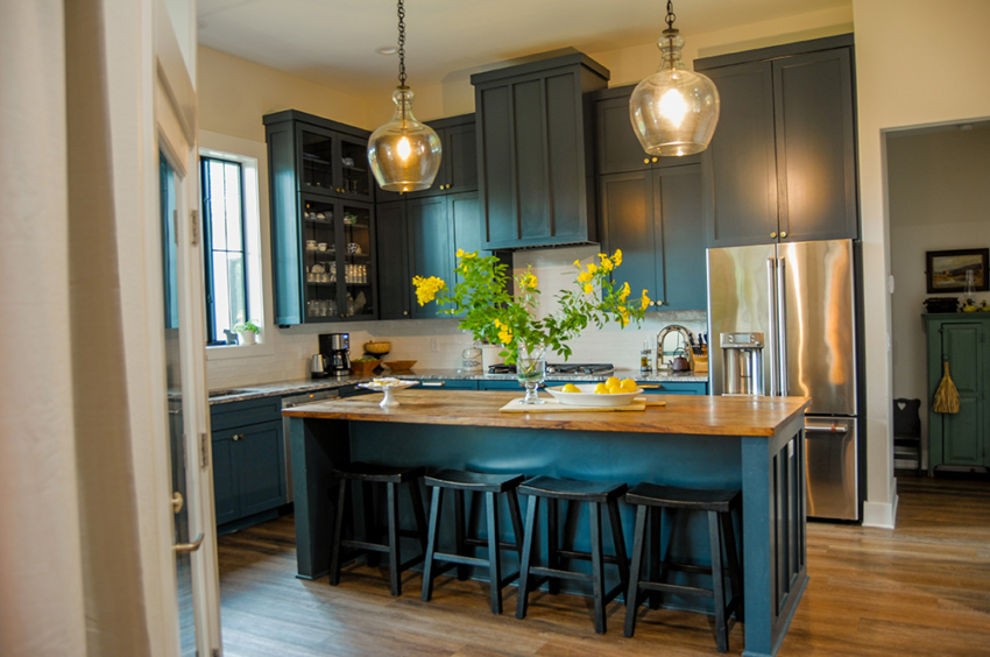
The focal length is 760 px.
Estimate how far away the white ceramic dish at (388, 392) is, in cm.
388.3
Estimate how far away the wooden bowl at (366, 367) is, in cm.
634.8
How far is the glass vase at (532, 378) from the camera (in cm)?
354.9
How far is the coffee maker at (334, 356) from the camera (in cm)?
621.9
